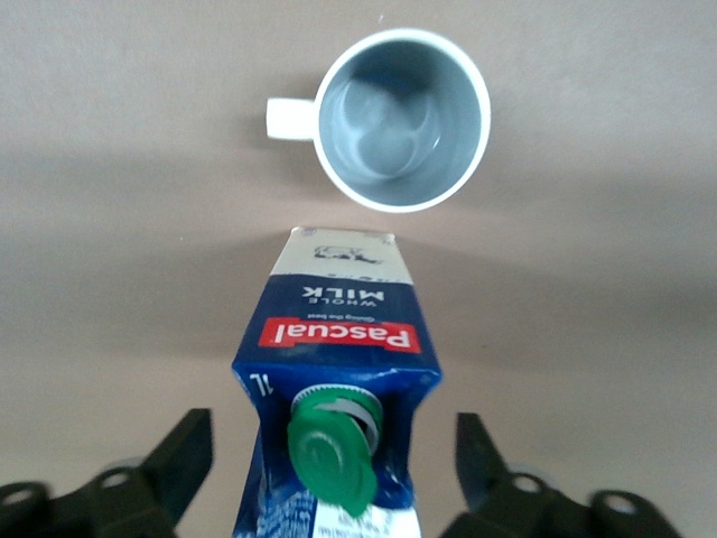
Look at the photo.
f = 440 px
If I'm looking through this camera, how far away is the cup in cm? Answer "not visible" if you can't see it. ~29.3 centimeters.
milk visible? Yep.
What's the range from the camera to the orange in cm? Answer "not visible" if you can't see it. not visible
